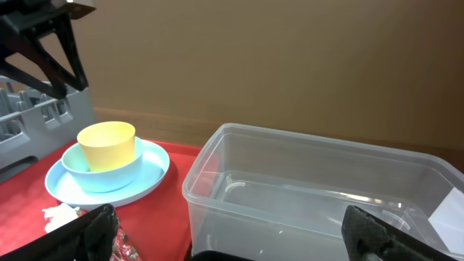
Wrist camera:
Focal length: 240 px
Operator: gripper close to the bowl at pixel column 96, row 181: should it move right or left to line up?
Robot: Left
Operator: Would moving the gripper to the right take it toward the light blue plate at pixel column 63, row 188?
Robot: No
